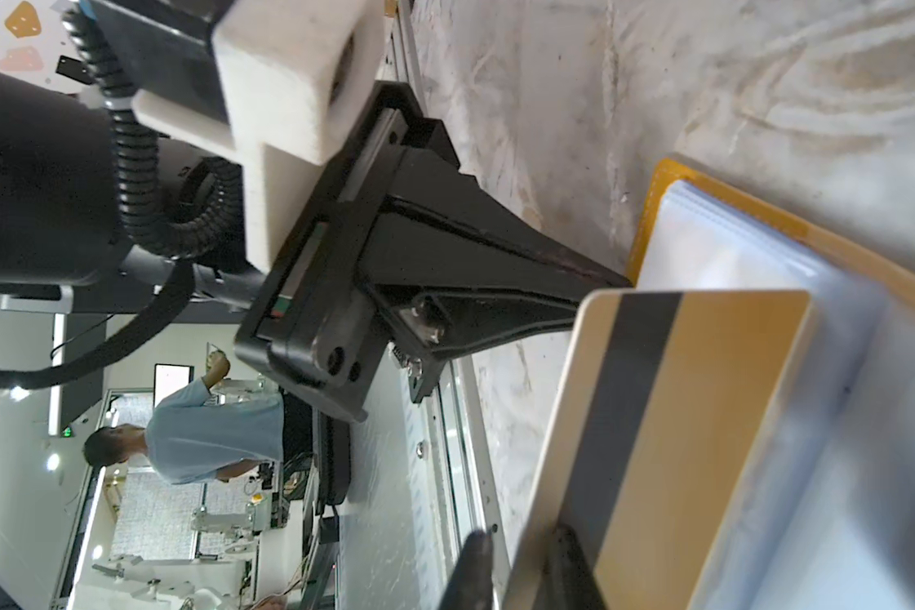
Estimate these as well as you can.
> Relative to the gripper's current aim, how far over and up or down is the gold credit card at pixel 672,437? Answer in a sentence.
For the TCP to aim directly at the gold credit card at pixel 672,437, the required in-plane correction is 2.9 centimetres to the right and 1.3 centimetres up.
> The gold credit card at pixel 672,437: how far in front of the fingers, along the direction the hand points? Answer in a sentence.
Only counting the approach direction, the gold credit card at pixel 672,437 is forward of the fingertip plane by 1.2 centimetres.
